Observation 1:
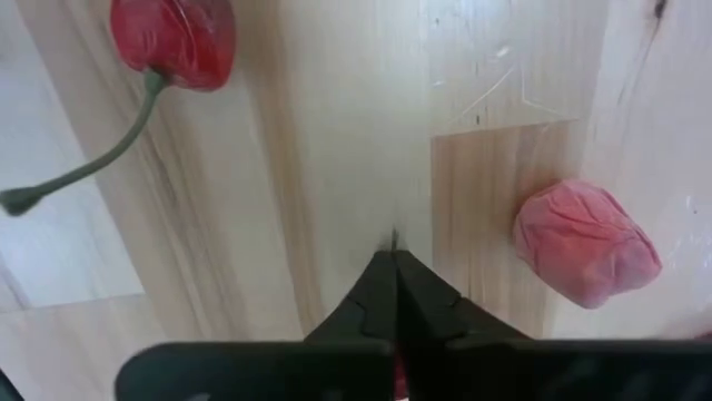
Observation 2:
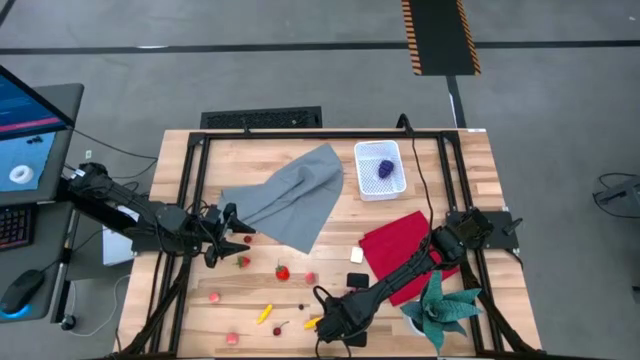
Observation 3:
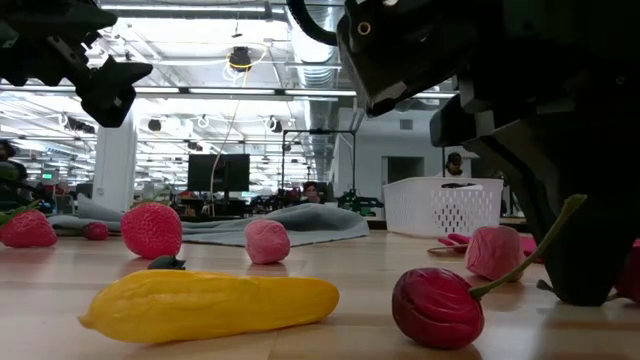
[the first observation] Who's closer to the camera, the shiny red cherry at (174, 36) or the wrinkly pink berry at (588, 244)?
The shiny red cherry
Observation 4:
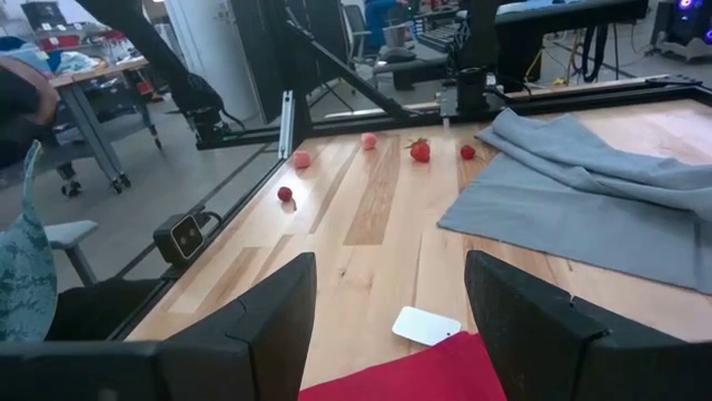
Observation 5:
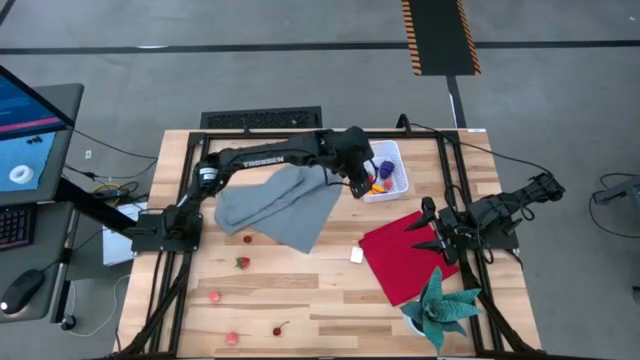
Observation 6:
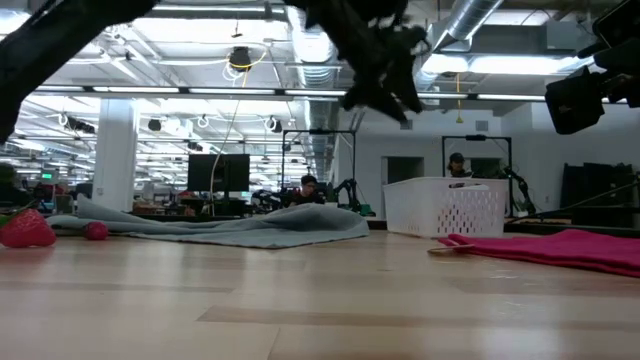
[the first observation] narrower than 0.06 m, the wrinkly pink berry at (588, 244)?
Yes
